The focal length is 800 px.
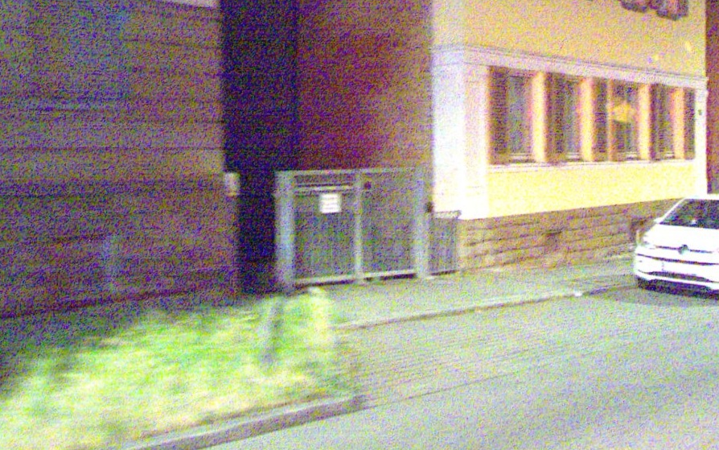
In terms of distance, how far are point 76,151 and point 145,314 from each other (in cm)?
177

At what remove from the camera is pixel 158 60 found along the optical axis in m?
8.60

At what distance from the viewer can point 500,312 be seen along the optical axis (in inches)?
387

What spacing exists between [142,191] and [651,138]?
491 inches

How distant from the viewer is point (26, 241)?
24.8ft

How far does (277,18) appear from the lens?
618 inches

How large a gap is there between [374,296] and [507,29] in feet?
18.8

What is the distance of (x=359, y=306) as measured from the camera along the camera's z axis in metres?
9.41

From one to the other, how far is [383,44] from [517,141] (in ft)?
9.78

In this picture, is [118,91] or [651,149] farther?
[651,149]

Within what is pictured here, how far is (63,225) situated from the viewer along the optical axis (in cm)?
781

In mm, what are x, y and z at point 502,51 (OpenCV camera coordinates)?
(2319, -2746, 13380)

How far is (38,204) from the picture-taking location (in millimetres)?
7600

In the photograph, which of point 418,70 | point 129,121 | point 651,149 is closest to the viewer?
point 129,121

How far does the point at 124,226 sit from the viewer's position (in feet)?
27.4

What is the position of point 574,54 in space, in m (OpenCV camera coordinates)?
(3.87, -3.01, 14.96)

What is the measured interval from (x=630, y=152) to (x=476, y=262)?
17.7 ft

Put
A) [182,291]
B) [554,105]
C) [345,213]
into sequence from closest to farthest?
[182,291], [345,213], [554,105]

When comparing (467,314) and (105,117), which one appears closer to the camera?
(105,117)

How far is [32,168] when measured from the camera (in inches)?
300

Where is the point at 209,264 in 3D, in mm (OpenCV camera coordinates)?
(-1757, 444, 9204)

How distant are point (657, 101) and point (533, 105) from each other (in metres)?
4.34

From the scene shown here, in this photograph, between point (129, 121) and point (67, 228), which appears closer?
point (67, 228)
